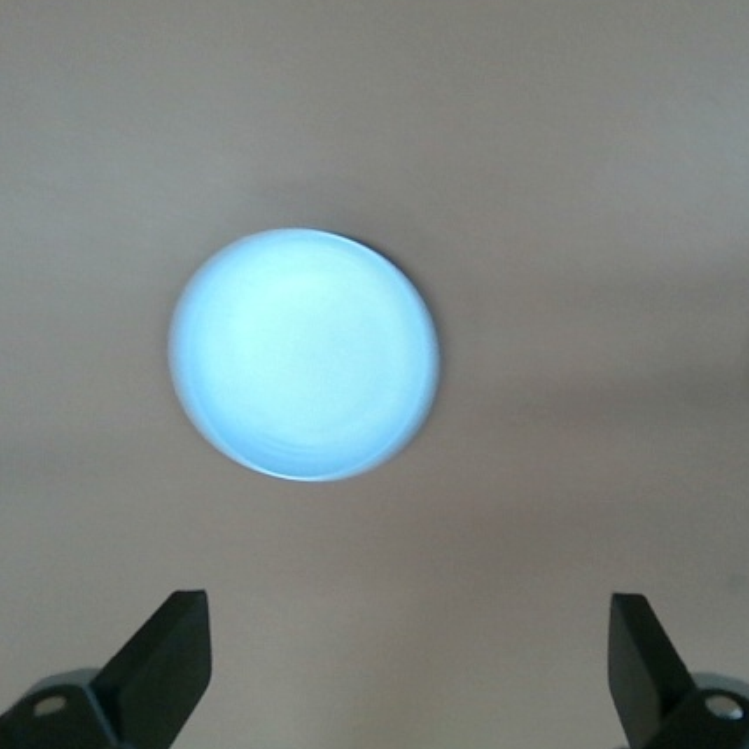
how far is the blue plate near column 303, row 352 in front of gripper along the direction its pointing
Answer:
15.2 inches
To grab the blue plate near column 303, row 352, do I steer left or right?
Answer:
left
How far vertically does the blue plate near column 303, row 352 sit from the gripper's forward line, in the gripper's own frame?
Answer:
1.9 inches up
